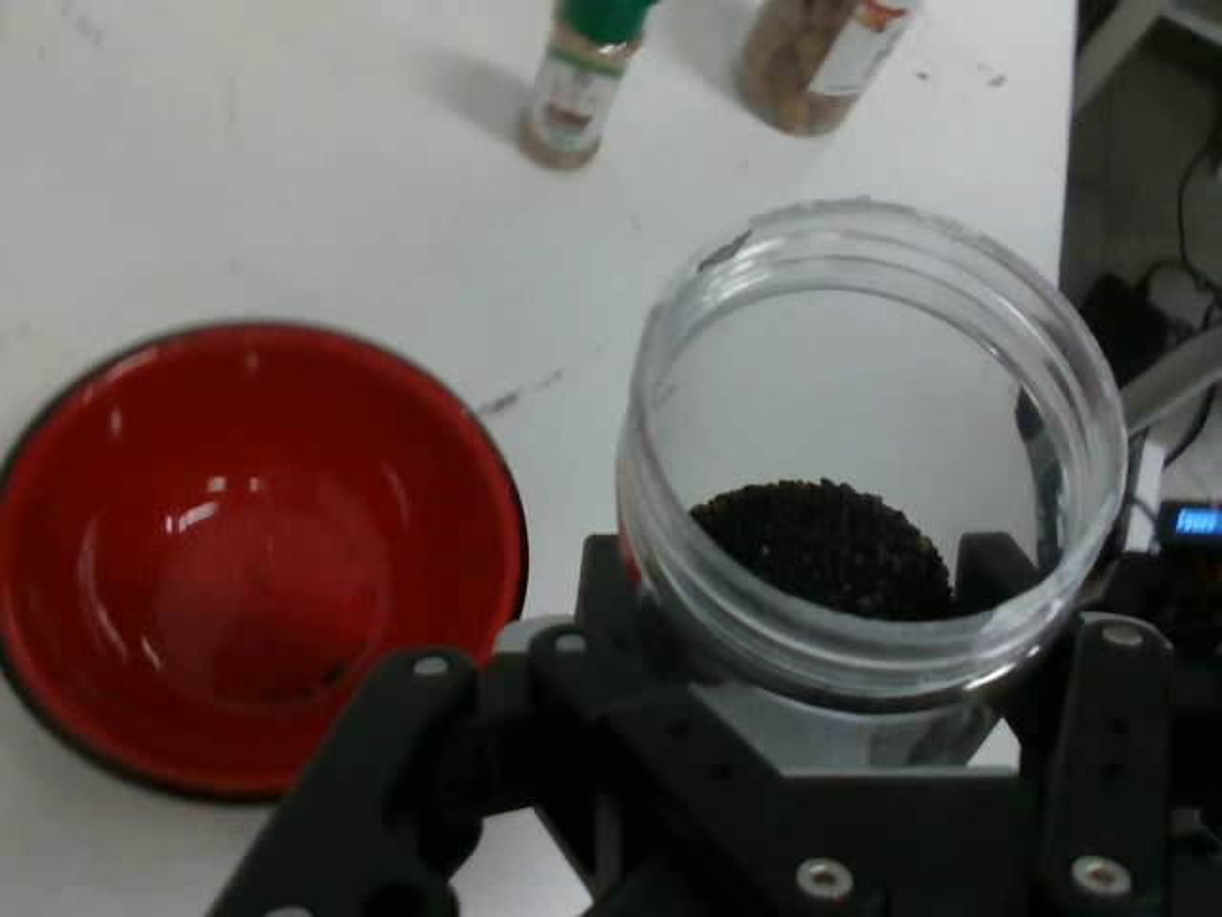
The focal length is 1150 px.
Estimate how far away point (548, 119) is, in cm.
48.8
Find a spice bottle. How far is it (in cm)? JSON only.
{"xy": [596, 33], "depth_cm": 44.3}
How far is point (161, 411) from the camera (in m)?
0.37
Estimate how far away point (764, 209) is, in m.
0.54
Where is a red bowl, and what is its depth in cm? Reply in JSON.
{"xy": [249, 511], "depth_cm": 40.3}
